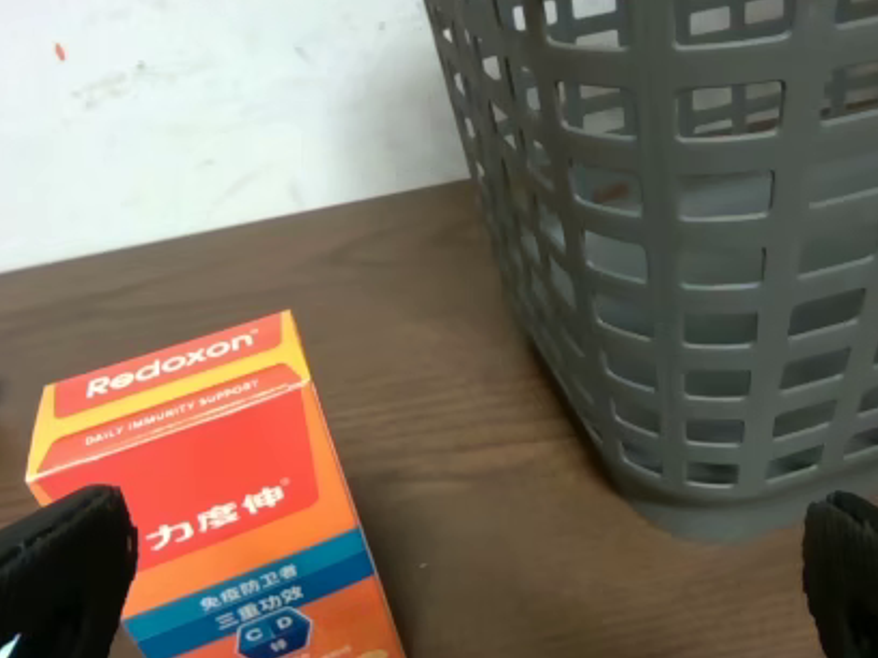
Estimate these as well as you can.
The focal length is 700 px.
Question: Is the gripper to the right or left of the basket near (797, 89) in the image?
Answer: left

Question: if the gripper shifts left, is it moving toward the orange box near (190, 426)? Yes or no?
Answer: Yes

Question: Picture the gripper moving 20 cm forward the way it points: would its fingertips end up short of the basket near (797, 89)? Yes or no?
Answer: No

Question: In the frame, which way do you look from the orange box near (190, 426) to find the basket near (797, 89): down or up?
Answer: up

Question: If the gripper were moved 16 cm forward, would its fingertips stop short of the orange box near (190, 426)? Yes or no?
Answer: No

